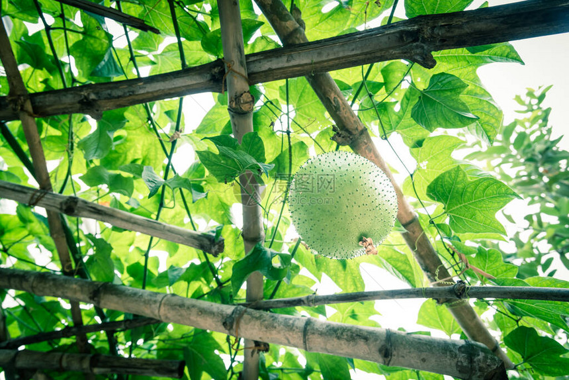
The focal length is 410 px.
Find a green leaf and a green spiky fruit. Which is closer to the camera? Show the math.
Green leaf: pixel (470, 200), depth ≈ 50.1 cm
Green spiky fruit: pixel (341, 204), depth ≈ 39.8 cm
Compare the depths: 39.8 < 50.1
Closer: green spiky fruit
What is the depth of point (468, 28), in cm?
37.3
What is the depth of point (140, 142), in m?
0.63
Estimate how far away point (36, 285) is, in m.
0.59
